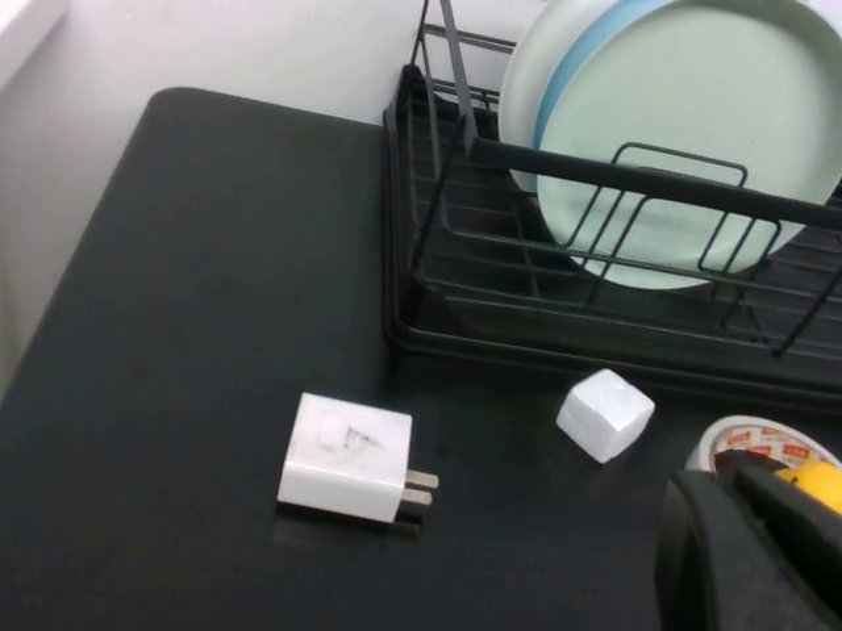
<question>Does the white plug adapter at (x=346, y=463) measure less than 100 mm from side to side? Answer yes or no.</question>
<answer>yes</answer>
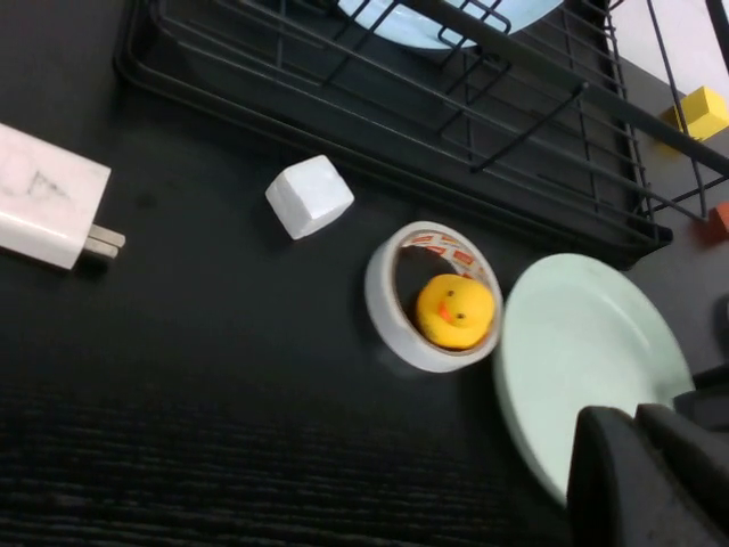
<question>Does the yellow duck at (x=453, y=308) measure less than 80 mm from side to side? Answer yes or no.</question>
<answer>yes</answer>
